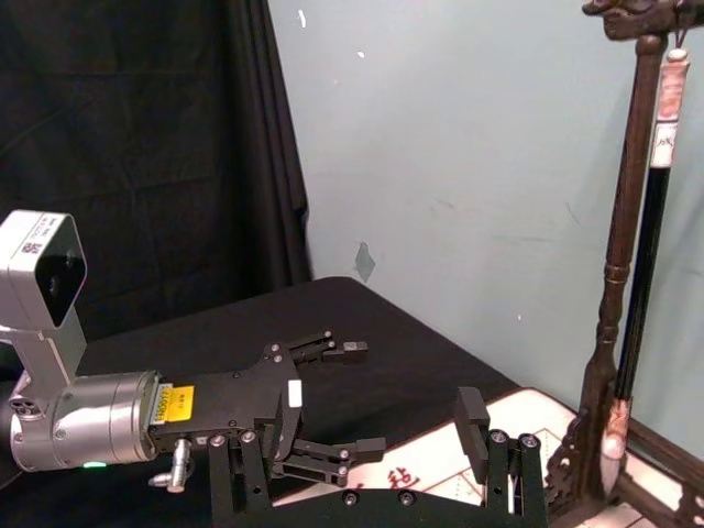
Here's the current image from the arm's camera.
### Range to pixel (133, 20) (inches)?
Approx. 28.1 in.

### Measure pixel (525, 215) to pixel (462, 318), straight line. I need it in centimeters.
Approx. 17.3 cm.

